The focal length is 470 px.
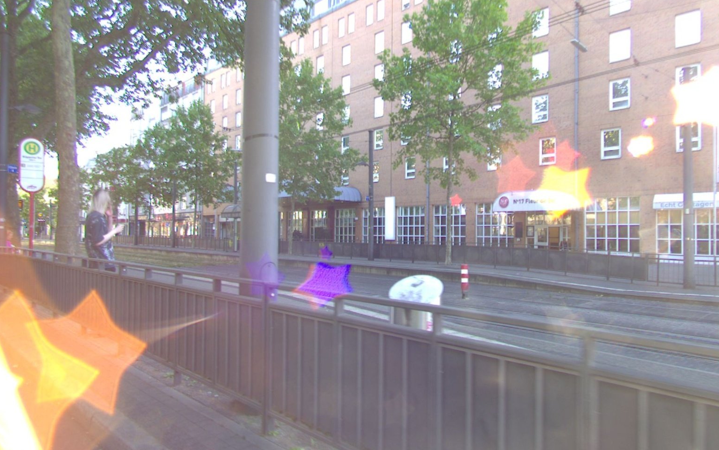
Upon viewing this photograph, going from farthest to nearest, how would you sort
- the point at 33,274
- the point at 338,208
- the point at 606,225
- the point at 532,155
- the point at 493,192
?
the point at 338,208
the point at 493,192
the point at 532,155
the point at 606,225
the point at 33,274

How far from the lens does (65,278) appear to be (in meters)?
6.67

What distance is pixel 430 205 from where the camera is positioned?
118ft

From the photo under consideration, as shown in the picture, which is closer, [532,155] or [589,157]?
[589,157]

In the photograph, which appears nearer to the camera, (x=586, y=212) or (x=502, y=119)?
(x=502, y=119)

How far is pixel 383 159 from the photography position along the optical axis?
39.7 m

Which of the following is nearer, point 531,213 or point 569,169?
point 569,169

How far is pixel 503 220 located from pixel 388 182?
32.6 feet

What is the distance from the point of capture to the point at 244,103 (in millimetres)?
3518

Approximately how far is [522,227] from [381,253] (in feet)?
41.0

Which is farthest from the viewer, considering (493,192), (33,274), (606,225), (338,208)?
(338,208)

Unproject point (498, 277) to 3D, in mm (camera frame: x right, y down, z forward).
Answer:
(4293, 1555, 14043)

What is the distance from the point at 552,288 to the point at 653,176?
16543mm

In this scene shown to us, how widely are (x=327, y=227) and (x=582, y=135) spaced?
80.6 feet

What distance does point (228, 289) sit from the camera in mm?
10419

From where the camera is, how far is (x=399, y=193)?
125 ft

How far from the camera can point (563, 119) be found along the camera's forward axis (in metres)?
28.4

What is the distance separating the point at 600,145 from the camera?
2677 cm

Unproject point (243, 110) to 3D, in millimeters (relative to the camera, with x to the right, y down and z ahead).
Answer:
(-853, -825, 3503)

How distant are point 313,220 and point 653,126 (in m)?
30.8

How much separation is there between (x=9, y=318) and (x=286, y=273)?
1181cm

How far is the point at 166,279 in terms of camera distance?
12603mm

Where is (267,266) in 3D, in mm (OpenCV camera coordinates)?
(-4366, 1944, 22682)
